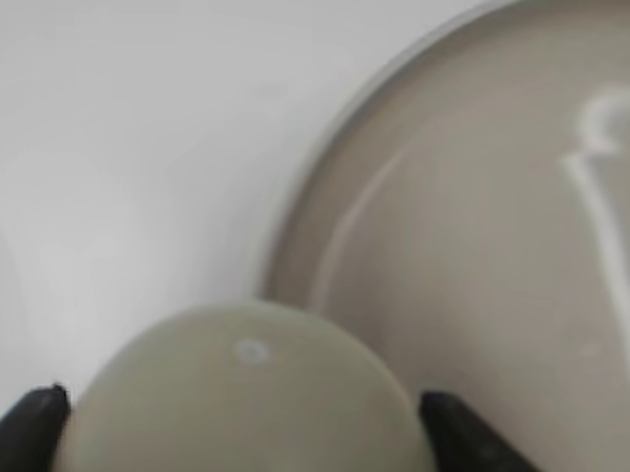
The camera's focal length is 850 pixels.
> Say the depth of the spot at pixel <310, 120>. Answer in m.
0.260 meters
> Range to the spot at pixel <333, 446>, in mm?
101 millimeters
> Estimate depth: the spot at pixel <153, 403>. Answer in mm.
101 millimeters
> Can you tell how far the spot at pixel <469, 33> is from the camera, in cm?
25.5 centimeters
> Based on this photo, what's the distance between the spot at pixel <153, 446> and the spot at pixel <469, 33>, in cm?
18.9 centimeters
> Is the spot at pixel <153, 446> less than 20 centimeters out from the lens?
Yep
